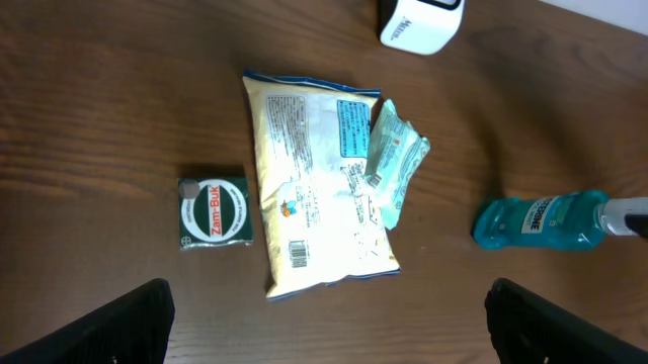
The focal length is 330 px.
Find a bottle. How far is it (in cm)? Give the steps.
Position in the image: (565, 222)
Endpoints: (560, 196), (560, 249)
Size in the image = 249 - 196 = 53 px
Real size ≈ 5.3 cm
Depth = focal length · real size / size in the image = 330 · 5.3 / 53 = 33.0 cm
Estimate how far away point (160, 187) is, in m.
0.303
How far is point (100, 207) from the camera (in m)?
0.284
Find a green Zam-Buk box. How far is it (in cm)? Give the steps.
Position in the image: (215, 197)
Endpoints: (180, 214), (248, 209)
Size in the image = √((248 - 180)² + (214 - 209)²) = 68 px
Real size ≈ 5.8 cm
Depth = focal length · real size / size in the image = 330 · 5.8 / 68 = 28.1 cm
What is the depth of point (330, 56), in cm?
39.0
